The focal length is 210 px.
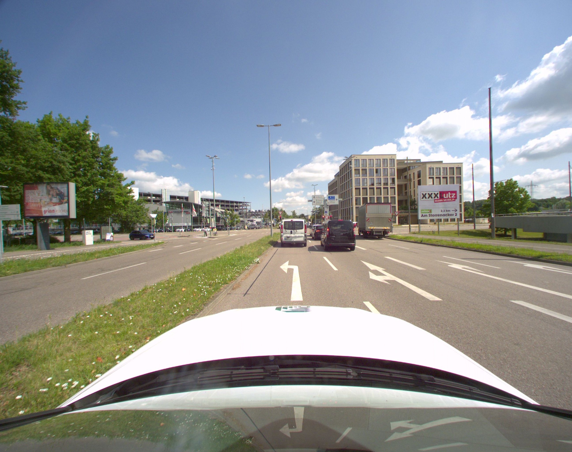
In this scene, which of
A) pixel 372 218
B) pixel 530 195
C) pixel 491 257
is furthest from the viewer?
pixel 530 195

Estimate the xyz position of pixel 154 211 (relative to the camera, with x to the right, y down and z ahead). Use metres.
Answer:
(-41.58, -4.09, 65.66)

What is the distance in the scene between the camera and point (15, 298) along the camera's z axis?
522 centimetres

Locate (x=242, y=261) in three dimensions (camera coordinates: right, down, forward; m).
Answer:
(-1.68, 1.29, 7.59)

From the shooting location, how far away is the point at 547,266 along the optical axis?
24.6ft

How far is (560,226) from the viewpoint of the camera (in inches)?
634

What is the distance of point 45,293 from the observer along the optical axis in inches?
216

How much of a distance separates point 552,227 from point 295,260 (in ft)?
70.3

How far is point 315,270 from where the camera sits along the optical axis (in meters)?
7.21

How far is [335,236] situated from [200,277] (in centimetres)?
817

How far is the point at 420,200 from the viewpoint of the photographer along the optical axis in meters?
26.8

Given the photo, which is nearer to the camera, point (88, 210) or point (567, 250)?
point (567, 250)

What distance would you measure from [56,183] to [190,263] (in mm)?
21416

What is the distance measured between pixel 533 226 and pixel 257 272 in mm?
24050

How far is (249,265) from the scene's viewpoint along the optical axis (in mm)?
7553

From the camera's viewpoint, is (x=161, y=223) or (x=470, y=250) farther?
(x=161, y=223)

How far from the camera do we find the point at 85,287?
6.04m

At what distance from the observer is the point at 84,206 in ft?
91.0

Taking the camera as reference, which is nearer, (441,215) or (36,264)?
(36,264)

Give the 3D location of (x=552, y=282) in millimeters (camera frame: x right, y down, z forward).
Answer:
(6666, 1459, 5445)

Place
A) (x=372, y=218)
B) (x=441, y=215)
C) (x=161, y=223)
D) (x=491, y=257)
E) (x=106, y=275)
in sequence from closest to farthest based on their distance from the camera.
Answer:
1. (x=106, y=275)
2. (x=491, y=257)
3. (x=372, y=218)
4. (x=441, y=215)
5. (x=161, y=223)

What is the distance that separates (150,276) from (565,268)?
13570 millimetres

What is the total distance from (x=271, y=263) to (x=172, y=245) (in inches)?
672
